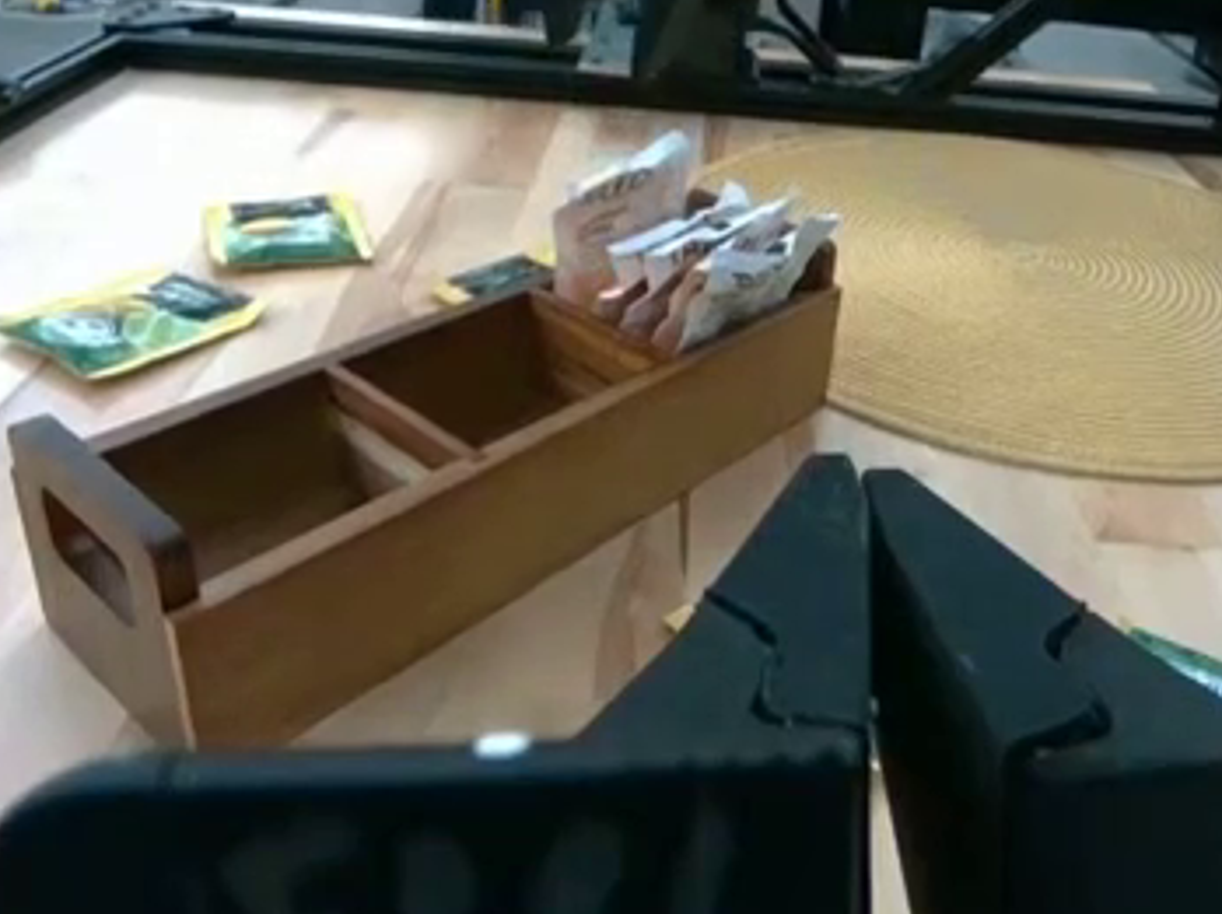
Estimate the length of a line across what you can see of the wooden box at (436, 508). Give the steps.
Physical span: about 23.8 cm
Opposite edges: (43, 609), (813, 412)
Span in the image = sqrt((813 - 43)^2 + (609 - 412)^2) = 795 px
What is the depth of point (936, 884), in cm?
7.6
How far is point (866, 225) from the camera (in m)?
0.584
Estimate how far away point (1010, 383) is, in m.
0.452
